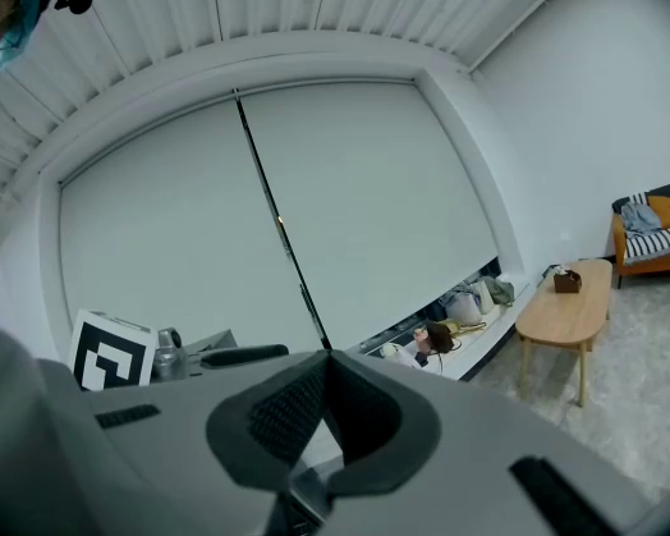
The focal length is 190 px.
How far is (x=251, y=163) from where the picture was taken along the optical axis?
1074 millimetres

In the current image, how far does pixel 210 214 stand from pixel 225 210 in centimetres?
9.7

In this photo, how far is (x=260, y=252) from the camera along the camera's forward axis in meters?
1.071

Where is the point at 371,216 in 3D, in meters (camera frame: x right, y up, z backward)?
(0.242, 0.337, -1.237)

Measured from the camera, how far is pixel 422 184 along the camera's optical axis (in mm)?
1369

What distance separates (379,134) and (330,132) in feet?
1.313

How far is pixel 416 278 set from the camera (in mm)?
1296

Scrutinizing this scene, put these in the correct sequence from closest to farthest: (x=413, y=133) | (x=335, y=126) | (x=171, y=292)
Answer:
(x=171, y=292) → (x=335, y=126) → (x=413, y=133)

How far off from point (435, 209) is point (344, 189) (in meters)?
0.753

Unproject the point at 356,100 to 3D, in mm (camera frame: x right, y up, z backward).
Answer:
(185, 1393, -1282)

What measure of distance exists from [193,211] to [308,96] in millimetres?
1218

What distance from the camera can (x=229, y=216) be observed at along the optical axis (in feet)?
3.386

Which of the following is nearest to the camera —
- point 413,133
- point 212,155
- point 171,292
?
point 171,292

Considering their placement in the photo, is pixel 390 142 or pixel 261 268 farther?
pixel 390 142

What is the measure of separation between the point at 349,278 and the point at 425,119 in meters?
1.689

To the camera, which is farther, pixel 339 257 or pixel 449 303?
pixel 449 303

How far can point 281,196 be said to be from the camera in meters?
1.100

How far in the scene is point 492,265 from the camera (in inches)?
65.98

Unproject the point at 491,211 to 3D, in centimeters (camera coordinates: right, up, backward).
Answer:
(147.8, 50.9, -148.7)

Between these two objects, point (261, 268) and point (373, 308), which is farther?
point (373, 308)

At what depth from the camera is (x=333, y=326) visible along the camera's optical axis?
44.62 inches

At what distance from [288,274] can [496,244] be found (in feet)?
6.296

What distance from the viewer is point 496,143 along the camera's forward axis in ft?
4.657
